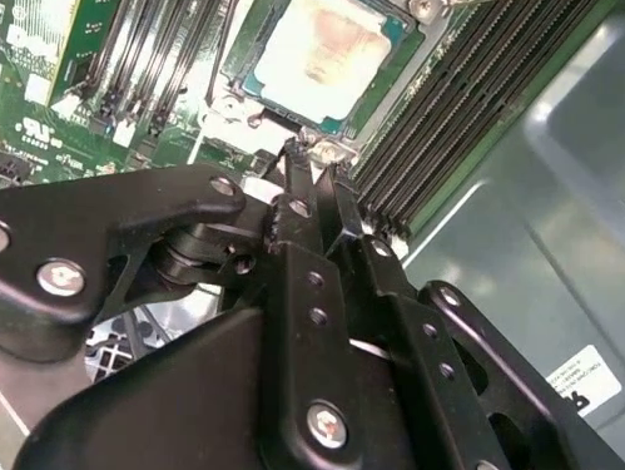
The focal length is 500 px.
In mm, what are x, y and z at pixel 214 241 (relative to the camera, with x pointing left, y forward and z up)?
(22, 109, -1)

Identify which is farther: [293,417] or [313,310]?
[313,310]

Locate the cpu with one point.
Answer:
(333, 45)

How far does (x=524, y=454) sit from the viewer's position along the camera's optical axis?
0.325 feet

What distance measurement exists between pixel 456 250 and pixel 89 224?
0.18 m

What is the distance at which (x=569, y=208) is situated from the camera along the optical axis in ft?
0.60

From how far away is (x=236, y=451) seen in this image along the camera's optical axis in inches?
2.39

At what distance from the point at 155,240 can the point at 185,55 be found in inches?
4.72

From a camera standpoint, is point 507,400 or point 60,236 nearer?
point 60,236

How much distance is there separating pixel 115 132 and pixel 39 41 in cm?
4.6

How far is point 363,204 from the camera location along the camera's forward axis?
23.7 cm

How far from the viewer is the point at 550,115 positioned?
0.691 feet

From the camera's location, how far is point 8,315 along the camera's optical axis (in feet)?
0.20

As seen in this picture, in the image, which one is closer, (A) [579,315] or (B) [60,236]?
(B) [60,236]

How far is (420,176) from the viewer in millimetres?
232

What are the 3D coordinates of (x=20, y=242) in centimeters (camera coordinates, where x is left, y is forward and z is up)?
(4.1, 6.6, -0.1)

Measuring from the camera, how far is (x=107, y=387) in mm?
60

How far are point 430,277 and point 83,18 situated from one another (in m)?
0.18
